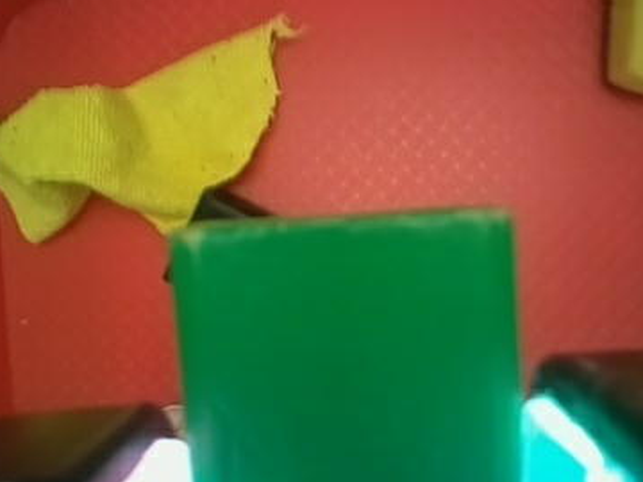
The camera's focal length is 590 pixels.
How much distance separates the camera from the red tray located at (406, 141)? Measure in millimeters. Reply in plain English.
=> Relative to the camera, the red tray located at (406, 141) sits at a depth of 272 mm.
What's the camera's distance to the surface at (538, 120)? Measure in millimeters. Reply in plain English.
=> Judging by eye, the surface at (538, 120) is 266 mm from the camera.
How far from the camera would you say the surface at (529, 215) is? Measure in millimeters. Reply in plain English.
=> Relative to the camera, the surface at (529, 215) sits at a depth of 267 mm.
